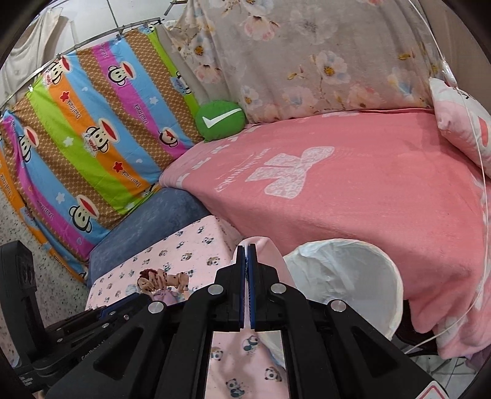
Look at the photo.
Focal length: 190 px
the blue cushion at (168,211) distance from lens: 33.5 in
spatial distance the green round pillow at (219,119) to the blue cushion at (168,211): 28.1 in
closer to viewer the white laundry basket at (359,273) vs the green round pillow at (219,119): the white laundry basket
